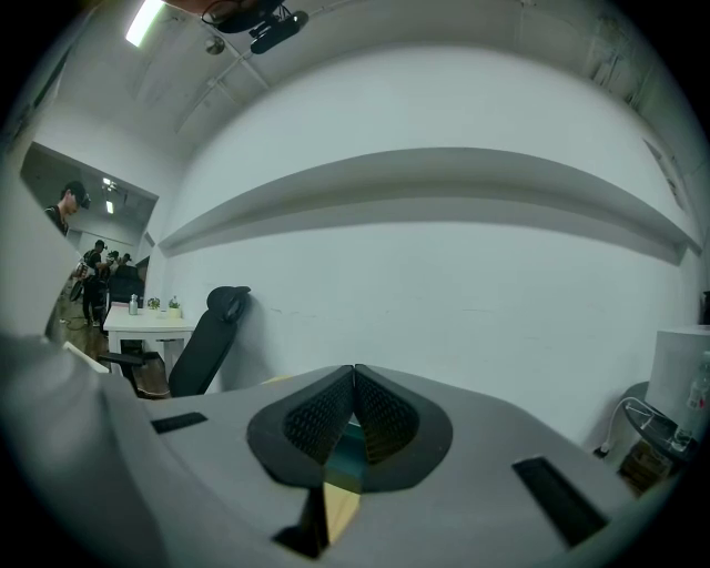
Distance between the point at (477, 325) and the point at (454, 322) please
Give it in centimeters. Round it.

7

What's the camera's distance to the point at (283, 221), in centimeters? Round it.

73

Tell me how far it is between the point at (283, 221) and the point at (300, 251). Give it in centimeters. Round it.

21

